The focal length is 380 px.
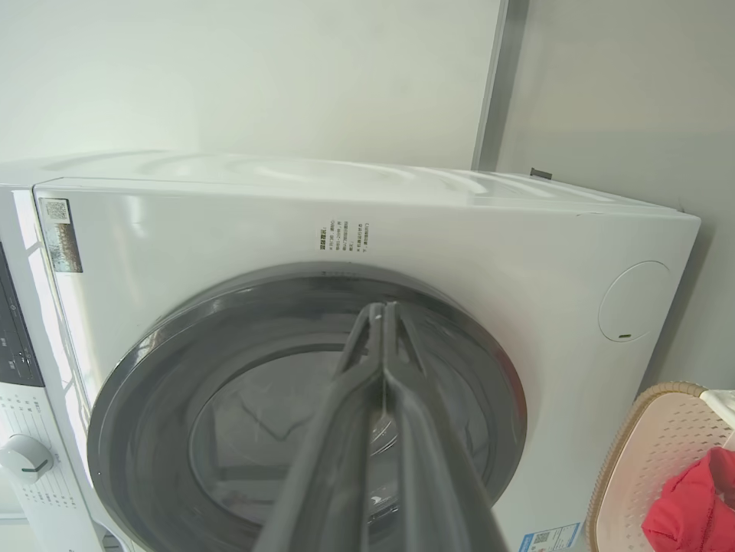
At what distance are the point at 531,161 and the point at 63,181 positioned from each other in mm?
901

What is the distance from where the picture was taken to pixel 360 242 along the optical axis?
0.392m

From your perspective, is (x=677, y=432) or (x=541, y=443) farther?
(x=541, y=443)

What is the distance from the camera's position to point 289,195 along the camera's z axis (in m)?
0.374

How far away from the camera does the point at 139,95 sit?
89.3 cm

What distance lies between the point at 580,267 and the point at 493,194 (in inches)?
5.58

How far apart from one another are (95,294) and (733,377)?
717 mm

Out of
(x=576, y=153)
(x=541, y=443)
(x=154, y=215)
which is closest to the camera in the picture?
(x=154, y=215)

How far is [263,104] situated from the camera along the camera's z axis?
92.7 centimetres

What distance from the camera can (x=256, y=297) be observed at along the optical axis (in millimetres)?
373

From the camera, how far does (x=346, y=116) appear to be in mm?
955

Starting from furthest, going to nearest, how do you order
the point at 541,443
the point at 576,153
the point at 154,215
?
1. the point at 576,153
2. the point at 541,443
3. the point at 154,215

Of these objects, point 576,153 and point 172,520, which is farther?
point 576,153

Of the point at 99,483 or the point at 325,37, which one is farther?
the point at 325,37

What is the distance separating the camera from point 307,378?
451 millimetres

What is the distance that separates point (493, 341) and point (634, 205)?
0.950 ft

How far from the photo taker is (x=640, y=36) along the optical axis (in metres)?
0.571

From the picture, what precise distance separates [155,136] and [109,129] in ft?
0.313

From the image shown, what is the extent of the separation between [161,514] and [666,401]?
0.580 meters

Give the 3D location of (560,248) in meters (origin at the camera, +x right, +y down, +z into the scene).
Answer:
(0.225, -0.033, 0.422)

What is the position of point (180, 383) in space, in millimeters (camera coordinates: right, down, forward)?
(-192, 111, 396)

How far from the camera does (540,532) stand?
1.945 feet

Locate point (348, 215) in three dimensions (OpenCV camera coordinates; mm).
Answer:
(-18, -60, 383)
